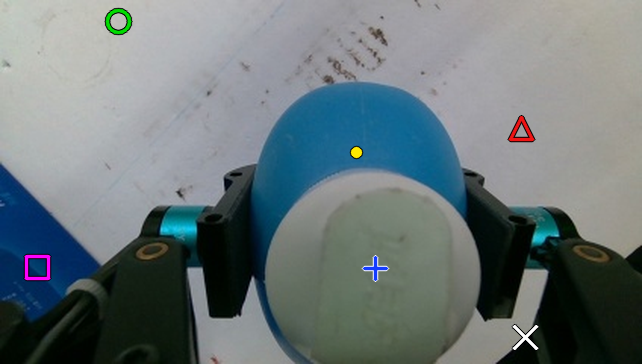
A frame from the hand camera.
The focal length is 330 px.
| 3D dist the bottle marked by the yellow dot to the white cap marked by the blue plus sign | 3.2 cm. |
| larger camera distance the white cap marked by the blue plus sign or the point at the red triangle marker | The point at the red triangle marker. |
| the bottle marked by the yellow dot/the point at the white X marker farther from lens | The point at the white X marker. |
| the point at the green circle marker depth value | 23.0 cm. |
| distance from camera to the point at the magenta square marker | 20.8 cm. |
